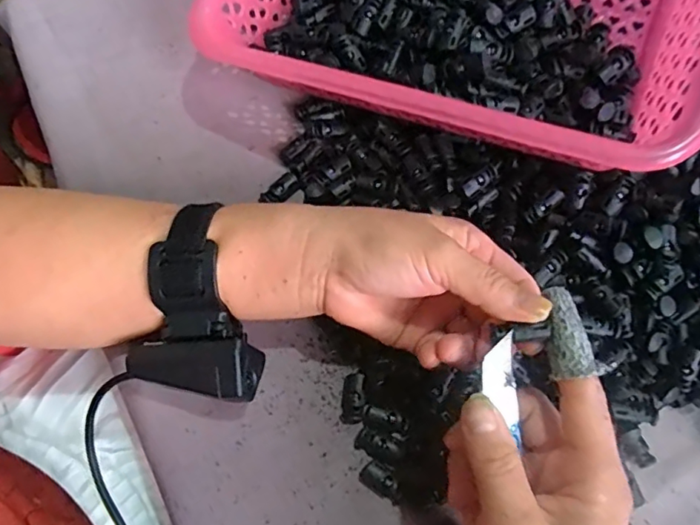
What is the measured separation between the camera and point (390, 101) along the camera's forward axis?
0.987ft

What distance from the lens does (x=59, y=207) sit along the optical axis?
29.1 centimetres

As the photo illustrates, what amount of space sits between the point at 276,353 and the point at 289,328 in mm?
17

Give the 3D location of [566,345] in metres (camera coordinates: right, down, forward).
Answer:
(0.099, 0.038, 0.244)

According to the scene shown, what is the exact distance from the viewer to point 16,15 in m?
0.42

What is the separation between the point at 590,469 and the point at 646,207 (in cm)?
17.3

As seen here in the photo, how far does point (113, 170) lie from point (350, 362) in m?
0.21

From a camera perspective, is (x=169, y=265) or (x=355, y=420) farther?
(x=355, y=420)

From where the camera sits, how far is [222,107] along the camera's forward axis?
39.6cm

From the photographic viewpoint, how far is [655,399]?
1.046 ft

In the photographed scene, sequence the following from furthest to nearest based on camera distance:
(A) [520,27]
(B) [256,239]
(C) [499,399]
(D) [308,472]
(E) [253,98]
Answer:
(E) [253,98], (A) [520,27], (D) [308,472], (B) [256,239], (C) [499,399]

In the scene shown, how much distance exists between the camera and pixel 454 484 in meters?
0.26

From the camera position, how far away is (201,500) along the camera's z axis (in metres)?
0.30

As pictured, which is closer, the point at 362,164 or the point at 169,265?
the point at 169,265

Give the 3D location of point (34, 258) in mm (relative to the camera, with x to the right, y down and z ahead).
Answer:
(-158, -2, 269)

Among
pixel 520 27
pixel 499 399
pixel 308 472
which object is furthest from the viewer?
pixel 520 27

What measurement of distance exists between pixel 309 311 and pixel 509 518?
0.14 m

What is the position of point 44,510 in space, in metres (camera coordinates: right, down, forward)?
(-0.164, 0.133, 0.289)

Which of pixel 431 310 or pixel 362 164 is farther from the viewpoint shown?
pixel 362 164

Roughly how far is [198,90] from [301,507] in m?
0.30

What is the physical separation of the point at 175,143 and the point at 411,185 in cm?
17.2

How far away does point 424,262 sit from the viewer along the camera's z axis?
25.5 centimetres

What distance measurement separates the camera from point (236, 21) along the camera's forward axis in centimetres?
36.9
